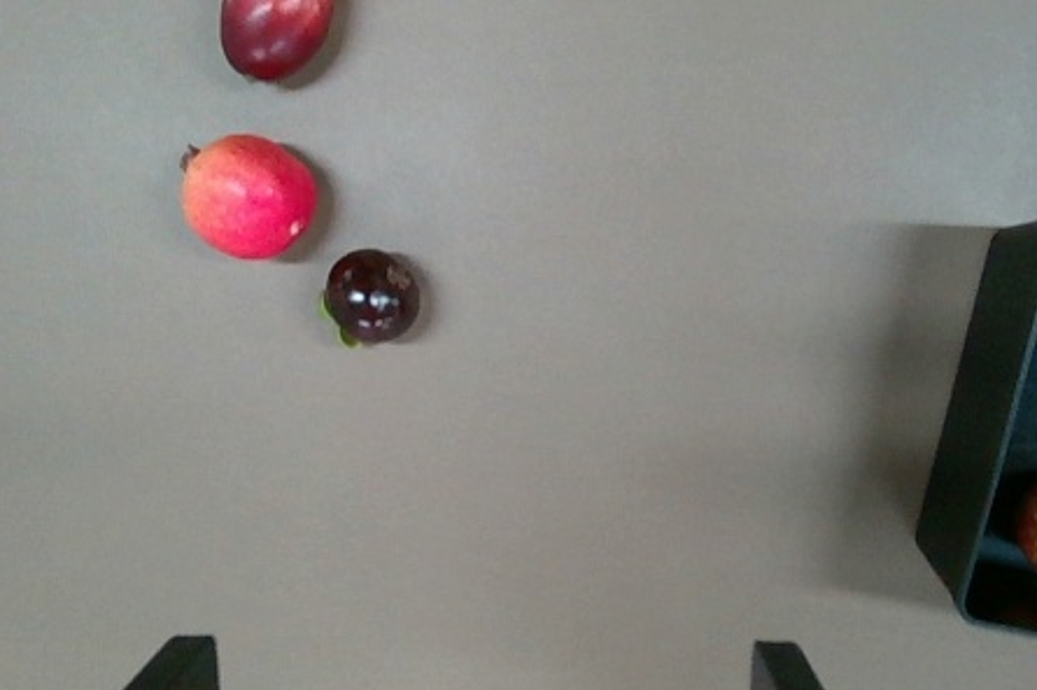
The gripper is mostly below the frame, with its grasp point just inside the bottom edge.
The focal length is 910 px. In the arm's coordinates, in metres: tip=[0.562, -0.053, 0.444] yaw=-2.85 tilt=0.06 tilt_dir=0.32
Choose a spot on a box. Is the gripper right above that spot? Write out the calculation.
Box: at (989, 432)
Spot straight below the gripper: (566, 377)
Offset right in the picture ≈ 0.247 m
Offset up in the picture ≈ -0.024 m
Picture right, in the arm's axes = (cos(yaw), sin(yaw)) = (cos(-2.85), sin(-2.85)) = (-0.958, -0.287)
Picture up, in the arm's axes = (-sin(yaw), cos(yaw)) = (0.287, -0.958)
Move = offset right · picture right + offset up · picture up = 0.247 · (-0.958, -0.287) + (-0.024) · (0.287, -0.958) = (-0.244, -0.048) m
Goal = tip + move = (0.562, -0.053) + (-0.244, -0.048) = (0.318, -0.101) m
Length of the move = √((-0.244)² + (-0.048)²) = 0.249 m
Lined up (within 0.02 m)? 0.249 ≥ 0.02, so no
